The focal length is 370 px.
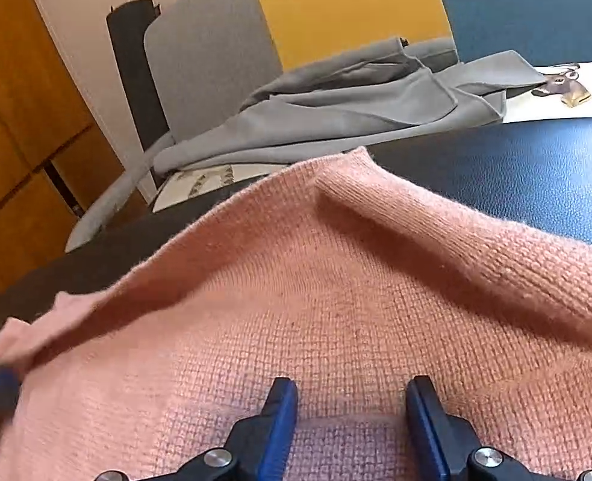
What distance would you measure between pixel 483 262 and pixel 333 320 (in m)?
0.057

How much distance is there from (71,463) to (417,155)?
30.1 cm

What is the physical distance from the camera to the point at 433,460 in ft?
0.219

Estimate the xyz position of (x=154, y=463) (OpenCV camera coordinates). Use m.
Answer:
(-0.053, 0.075, 0.108)

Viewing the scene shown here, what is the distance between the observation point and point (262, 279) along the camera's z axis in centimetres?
16.1

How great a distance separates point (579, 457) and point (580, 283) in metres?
0.051

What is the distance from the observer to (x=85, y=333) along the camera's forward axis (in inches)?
7.63

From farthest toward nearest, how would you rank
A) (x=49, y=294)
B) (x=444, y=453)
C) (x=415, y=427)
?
(x=49, y=294) → (x=415, y=427) → (x=444, y=453)

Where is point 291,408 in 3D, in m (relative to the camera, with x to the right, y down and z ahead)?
(-0.002, 0.049, 0.101)

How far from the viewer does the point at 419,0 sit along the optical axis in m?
0.626

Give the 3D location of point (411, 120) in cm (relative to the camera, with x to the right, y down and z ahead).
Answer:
(16.8, -18.7, 52.9)

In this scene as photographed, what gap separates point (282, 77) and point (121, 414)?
74.6 cm

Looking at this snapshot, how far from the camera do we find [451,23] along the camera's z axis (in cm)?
62.6

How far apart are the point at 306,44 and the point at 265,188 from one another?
0.721m

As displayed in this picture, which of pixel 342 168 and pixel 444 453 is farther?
pixel 342 168

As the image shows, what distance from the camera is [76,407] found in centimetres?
14.8

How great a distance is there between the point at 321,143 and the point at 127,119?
3.387ft

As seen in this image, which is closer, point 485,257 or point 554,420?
point 554,420

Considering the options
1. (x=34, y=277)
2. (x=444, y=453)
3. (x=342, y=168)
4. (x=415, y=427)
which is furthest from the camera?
(x=34, y=277)

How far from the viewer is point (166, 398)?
130 mm

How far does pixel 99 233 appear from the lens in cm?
73.3

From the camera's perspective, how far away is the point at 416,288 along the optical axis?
0.127 m

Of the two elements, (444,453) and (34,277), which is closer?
(444,453)
